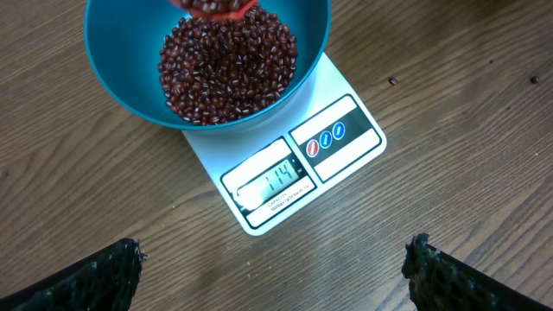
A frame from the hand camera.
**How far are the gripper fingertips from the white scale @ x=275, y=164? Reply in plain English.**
Measured at the fingertips, my distance to the white scale @ x=275, y=164 is 0.158 m.

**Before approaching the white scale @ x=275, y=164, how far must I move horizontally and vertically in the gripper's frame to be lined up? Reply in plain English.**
To line the gripper up with the white scale @ x=275, y=164 in its own frame, it should move 0.002 m to the left and 0.045 m down.

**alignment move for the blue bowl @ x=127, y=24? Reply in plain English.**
Lining up the fingers on the blue bowl @ x=127, y=24 means moving them 0.117 m to the left and 0.069 m up.

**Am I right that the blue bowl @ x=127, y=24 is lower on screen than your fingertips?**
No.

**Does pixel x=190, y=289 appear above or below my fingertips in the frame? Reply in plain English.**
Pixel x=190, y=289 appears below the fingertips in the frame.

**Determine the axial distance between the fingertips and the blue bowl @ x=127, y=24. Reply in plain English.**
Along the tool axis, the blue bowl @ x=127, y=24 sits beyond the tool tip by 0.169 m.

